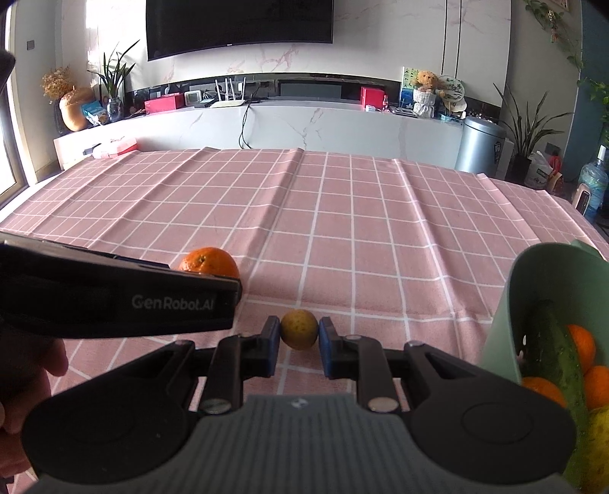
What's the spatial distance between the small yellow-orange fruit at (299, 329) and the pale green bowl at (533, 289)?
14.9 centimeters

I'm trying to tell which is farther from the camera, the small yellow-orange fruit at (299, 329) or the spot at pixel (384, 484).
the small yellow-orange fruit at (299, 329)

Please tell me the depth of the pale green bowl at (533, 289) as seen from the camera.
13.6 centimeters

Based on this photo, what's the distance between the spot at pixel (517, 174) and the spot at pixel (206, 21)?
222.7 centimeters

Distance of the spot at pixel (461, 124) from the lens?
137.9 centimeters

